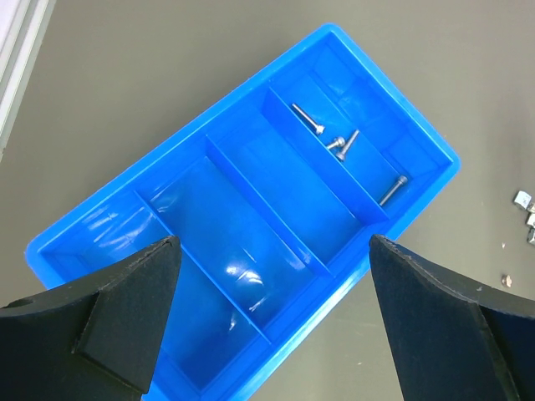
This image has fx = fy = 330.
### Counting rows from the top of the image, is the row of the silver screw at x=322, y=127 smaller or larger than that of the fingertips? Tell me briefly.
The row number is smaller for the silver screw at x=322, y=127.

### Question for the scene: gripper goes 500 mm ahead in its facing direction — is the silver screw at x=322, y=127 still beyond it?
nope

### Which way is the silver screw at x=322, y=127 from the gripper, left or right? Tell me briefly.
From what I can see, right.

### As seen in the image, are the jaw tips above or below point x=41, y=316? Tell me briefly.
The jaw tips appear above point x=41, y=316 in the image.

